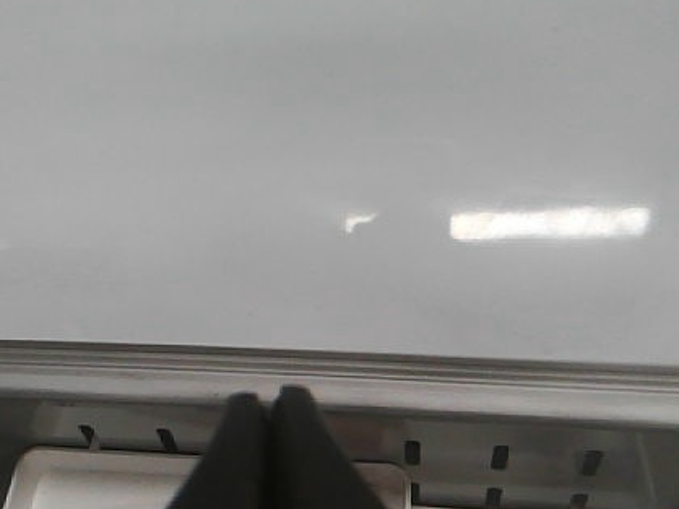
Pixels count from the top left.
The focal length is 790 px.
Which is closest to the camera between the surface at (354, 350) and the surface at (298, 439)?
Going with the surface at (298, 439).

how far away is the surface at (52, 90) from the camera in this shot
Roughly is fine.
263 mm.

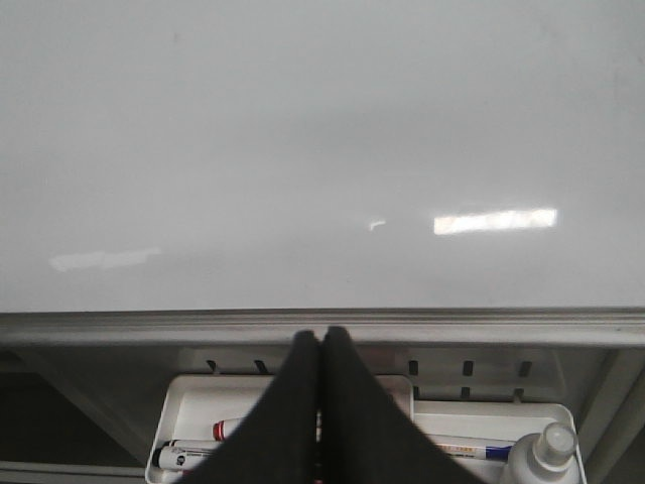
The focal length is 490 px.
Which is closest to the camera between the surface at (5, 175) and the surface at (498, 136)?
Going with the surface at (498, 136).

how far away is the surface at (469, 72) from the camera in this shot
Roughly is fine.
247 mm.

